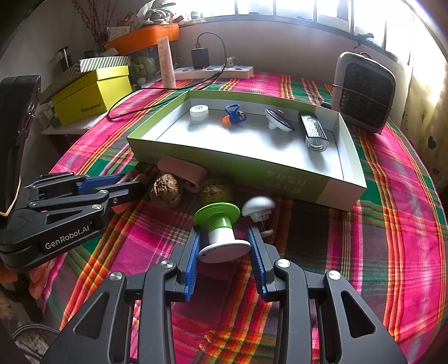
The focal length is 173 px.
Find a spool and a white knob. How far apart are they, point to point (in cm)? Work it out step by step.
Spool: at (220, 235), depth ≈ 10.2 cm
White knob: at (257, 206), depth ≈ 11.7 cm
Offset in the image plane ≈ 2.9 cm
Depth offset = 11.7 − 10.2 = 1.5 cm
Distance = √(offset in the image plane² + depth offset²) = √(2.9² + 1.5²) = 3.3 cm
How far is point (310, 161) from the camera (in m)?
0.17
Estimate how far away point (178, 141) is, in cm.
20.9
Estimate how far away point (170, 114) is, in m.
0.23
